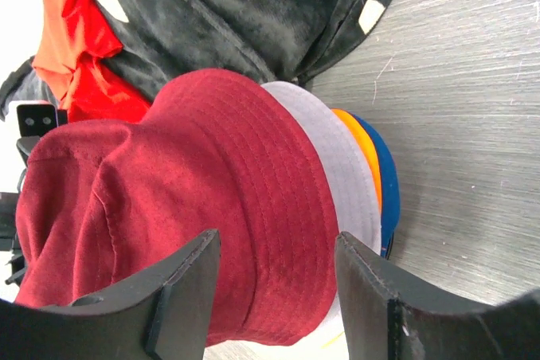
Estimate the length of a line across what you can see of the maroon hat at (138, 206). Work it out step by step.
Actual span ≈ 18.8 cm
Edge pixels: (18, 205), (334, 208)
Apparent span = √((334 − 18)² + (208 − 205)²) = 316 px
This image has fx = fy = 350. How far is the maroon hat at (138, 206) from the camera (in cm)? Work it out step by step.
Distance from the camera = focal length × actual span ÷ apparent span = 350 × 18.8 ÷ 316 = 20.8 cm
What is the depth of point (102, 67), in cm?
42.3
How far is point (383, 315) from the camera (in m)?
0.078
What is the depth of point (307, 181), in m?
0.213
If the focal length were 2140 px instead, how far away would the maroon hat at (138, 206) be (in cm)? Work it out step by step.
Distance from the camera = focal length × actual span ÷ apparent span = 2140 × 18.8 ÷ 316 = 127.3 cm
